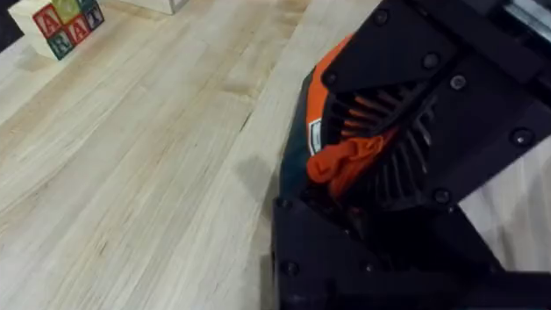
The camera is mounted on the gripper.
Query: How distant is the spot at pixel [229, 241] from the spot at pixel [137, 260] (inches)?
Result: 2.9
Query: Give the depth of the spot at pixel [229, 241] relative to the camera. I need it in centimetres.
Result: 26.6
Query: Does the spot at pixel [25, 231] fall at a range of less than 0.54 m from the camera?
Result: yes
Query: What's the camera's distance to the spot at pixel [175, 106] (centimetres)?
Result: 34.9
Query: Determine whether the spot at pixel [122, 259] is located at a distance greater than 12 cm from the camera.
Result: yes
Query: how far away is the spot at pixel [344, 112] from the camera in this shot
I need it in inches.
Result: 6.6
